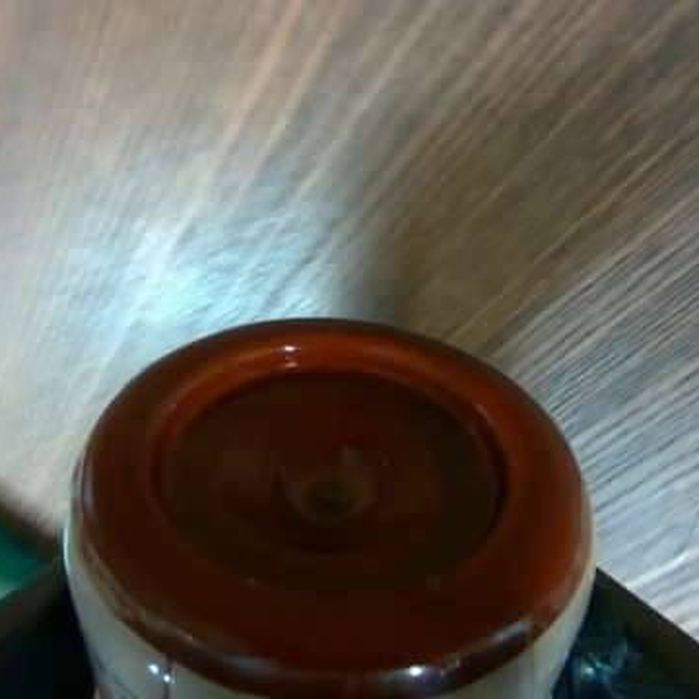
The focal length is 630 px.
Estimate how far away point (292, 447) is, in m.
0.08
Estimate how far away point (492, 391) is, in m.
0.08
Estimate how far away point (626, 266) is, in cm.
10.9
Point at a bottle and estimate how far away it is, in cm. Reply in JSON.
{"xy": [329, 536], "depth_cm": 7.6}
